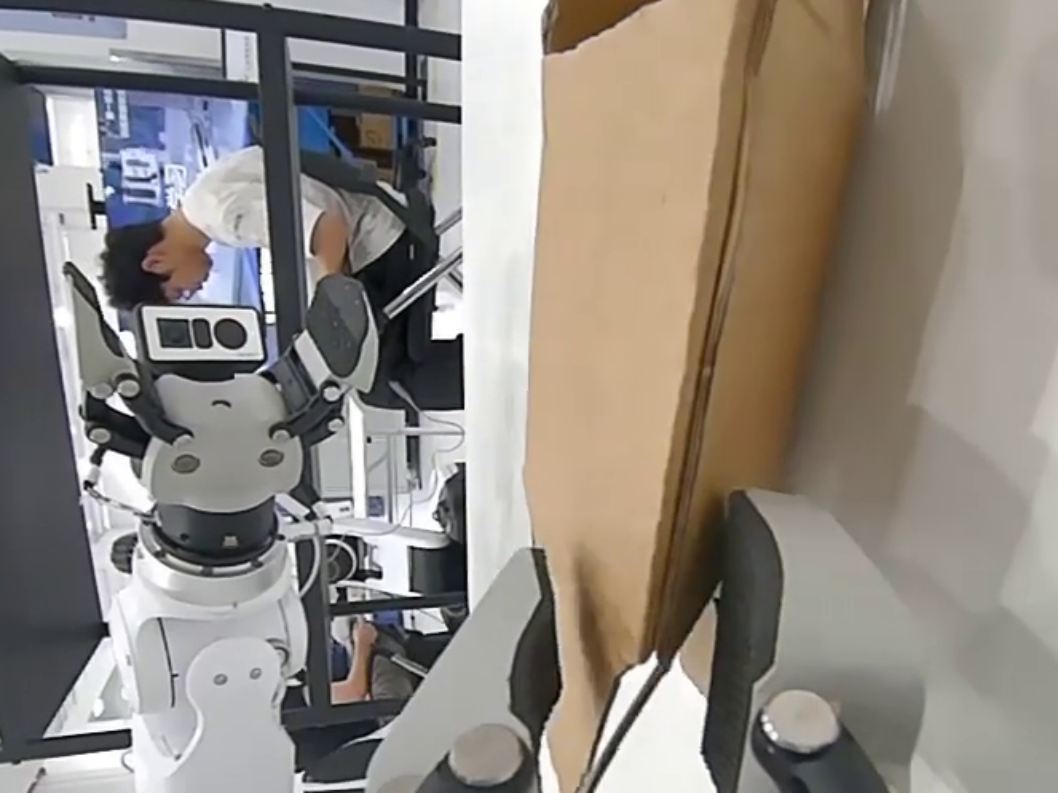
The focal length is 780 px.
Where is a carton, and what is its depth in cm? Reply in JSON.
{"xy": [706, 112], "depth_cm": 9.8}
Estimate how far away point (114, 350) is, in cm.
33.5
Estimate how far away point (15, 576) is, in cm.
88.2
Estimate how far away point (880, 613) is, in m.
0.096
